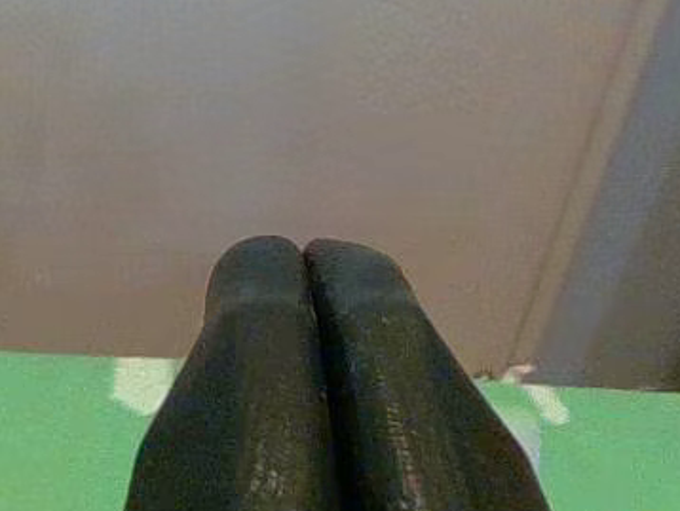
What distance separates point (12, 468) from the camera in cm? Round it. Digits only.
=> 37
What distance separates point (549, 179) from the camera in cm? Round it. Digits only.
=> 99
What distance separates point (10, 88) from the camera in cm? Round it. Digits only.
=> 71
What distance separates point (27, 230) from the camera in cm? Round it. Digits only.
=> 80
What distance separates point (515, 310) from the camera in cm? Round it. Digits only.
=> 110
